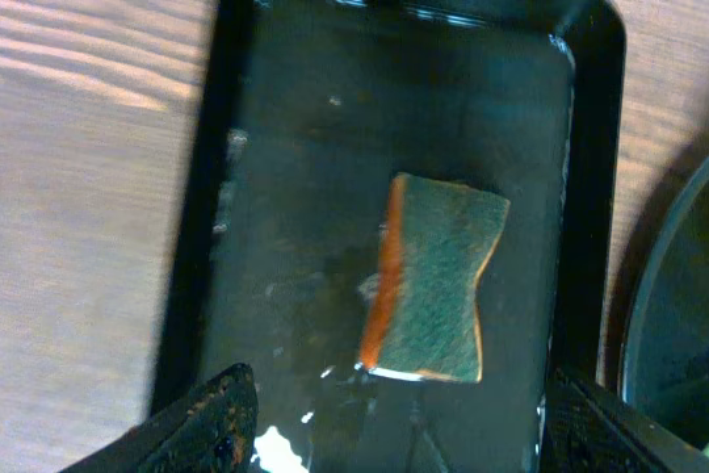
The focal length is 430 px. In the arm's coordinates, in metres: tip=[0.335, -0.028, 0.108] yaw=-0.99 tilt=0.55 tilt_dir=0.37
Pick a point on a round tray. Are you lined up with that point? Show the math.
Round tray: at (704, 373)
Spot straight below the gripper: (372, 329)
Offset right in the image ≈ 0.182 m
Offset up in the image ≈ -0.029 m
Image right, in the arm's axes = (cos(yaw), sin(yaw)) = (cos(-0.99), sin(-0.99)) = (0.549, -0.836)
Image up, in the arm's axes = (-sin(yaw), cos(yaw)) = (0.836, 0.549)
Move = offset right · image right + offset up · image up = 0.182 · (0.549, -0.836) + (-0.029) · (0.836, 0.549) = (0.076, -0.168) m
Target = tip + move = (0.335, -0.028) + (0.076, -0.168) = (0.411, -0.196) m
Distance to move = √(0.076² + (-0.168)²) = 0.184 m
Lined up (within 0.02 m)? 0.184 ≥ 0.02, so no
